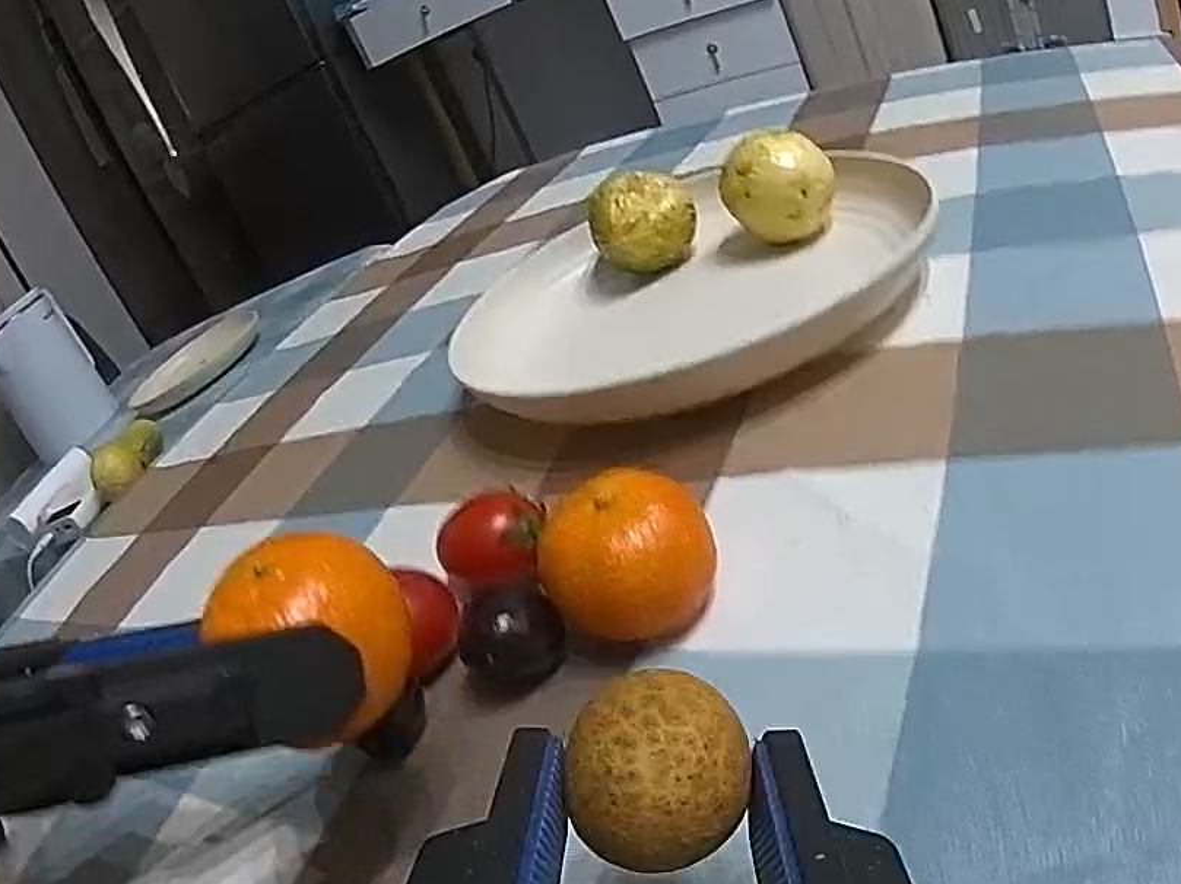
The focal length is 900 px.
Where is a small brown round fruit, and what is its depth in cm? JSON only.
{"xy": [657, 770], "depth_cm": 10.5}
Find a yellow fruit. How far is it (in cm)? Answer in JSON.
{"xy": [124, 457], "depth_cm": 77.0}
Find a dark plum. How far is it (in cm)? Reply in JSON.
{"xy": [511, 636], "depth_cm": 20.5}
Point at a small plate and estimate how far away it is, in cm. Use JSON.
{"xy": [197, 359], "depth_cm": 101.2}
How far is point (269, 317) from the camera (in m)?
1.11
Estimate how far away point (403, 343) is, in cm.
47.1
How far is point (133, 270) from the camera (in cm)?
280.0
